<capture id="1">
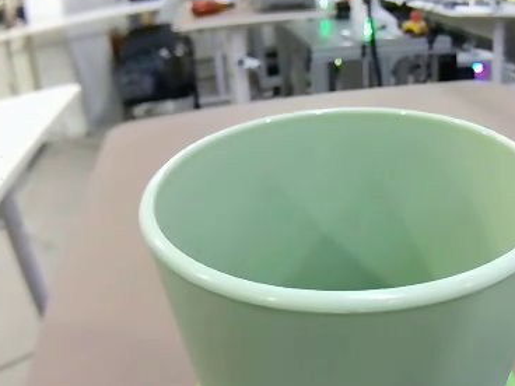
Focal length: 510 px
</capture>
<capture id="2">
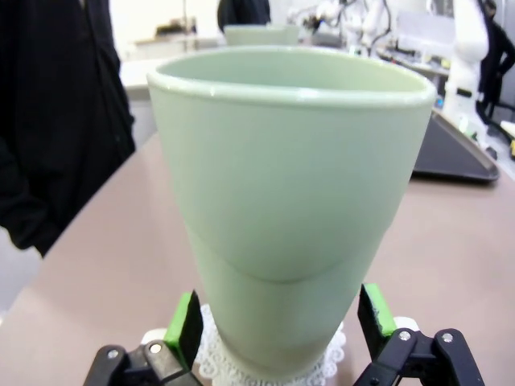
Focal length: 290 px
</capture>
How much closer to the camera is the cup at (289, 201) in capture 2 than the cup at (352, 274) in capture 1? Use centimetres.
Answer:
7 centimetres.
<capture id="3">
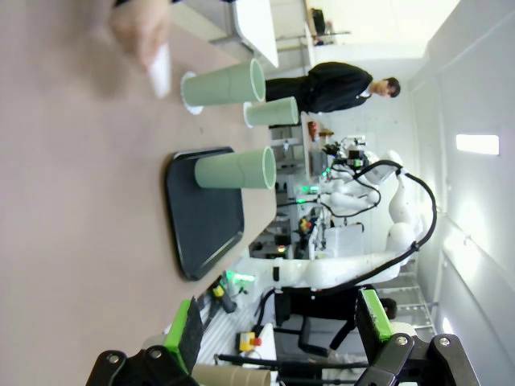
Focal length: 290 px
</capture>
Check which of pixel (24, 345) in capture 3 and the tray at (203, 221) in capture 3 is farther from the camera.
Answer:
The tray at (203, 221) in capture 3.
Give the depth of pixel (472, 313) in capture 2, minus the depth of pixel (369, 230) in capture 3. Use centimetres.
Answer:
-487 centimetres.
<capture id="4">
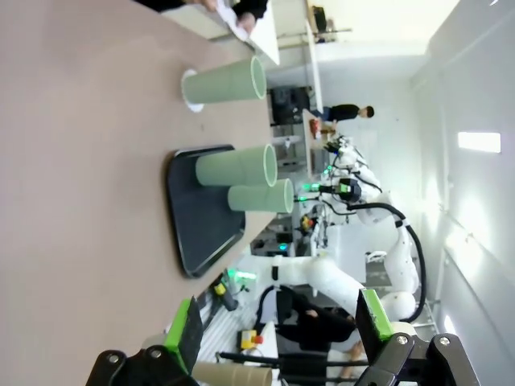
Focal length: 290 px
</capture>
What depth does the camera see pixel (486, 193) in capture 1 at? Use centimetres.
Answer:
10 centimetres.
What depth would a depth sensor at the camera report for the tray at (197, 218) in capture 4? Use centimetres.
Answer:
62 centimetres.
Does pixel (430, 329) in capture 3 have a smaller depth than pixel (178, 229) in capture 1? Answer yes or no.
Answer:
No.
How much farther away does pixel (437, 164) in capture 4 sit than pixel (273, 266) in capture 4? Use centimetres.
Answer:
296 centimetres.
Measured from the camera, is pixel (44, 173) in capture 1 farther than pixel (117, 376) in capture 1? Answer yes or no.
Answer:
Yes.
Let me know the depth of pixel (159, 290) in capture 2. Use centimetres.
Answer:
20 centimetres.
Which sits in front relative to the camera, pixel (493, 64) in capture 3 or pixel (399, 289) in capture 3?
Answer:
Pixel (493, 64) in capture 3.
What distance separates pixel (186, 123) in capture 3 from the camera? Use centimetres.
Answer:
60 centimetres.
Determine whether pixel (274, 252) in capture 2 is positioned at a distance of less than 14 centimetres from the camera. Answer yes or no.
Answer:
Yes.
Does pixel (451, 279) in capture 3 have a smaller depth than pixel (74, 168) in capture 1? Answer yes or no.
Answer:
No.
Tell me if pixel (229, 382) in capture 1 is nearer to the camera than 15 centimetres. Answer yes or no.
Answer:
Yes.
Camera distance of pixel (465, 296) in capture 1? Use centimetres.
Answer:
6 centimetres.
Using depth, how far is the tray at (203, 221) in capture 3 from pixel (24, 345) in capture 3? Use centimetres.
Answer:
46 centimetres.
